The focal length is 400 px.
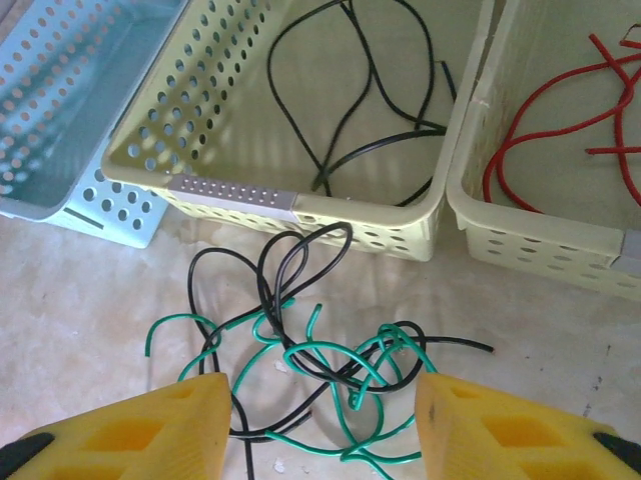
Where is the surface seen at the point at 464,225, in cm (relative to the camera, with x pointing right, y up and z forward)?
(6.8, 0.9, 18.8)

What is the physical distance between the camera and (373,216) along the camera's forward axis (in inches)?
6.68

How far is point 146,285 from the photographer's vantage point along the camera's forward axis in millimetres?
303

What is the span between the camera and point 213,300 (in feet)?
0.914

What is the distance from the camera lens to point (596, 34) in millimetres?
259

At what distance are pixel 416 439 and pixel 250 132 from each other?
254 millimetres

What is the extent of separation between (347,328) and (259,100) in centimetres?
21.2

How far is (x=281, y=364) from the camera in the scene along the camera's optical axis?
24.4cm

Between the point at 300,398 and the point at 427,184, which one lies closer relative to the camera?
the point at 300,398

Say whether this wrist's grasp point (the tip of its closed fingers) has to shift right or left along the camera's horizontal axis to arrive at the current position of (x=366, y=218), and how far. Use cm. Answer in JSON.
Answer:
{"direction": "right", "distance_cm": 1.9}

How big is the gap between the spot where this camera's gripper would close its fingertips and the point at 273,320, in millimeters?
127

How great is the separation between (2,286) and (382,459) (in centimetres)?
36.6

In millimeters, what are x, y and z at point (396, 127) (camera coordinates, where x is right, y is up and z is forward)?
(54, 84, 282)

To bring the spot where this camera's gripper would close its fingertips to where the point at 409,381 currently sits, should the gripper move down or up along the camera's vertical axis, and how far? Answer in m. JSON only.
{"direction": "down", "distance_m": 0.038}

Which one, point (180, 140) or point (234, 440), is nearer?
point (234, 440)

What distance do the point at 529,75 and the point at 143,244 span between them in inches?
12.09

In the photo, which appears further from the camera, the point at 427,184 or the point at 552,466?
the point at 427,184

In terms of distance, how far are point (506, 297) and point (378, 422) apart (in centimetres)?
9.9

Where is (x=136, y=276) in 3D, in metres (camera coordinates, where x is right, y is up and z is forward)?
(-0.145, -0.025, 0.310)

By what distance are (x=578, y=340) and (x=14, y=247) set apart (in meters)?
0.461

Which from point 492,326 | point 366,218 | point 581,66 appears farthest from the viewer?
point 581,66

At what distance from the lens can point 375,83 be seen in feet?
0.998

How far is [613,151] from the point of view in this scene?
22.0 centimetres

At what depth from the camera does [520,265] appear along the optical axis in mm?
211

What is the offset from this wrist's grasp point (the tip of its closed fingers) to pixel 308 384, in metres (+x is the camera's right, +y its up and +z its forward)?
(-0.008, -0.048, 0.141)

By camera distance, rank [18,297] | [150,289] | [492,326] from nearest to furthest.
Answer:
1. [492,326]
2. [150,289]
3. [18,297]

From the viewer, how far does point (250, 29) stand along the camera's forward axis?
342mm
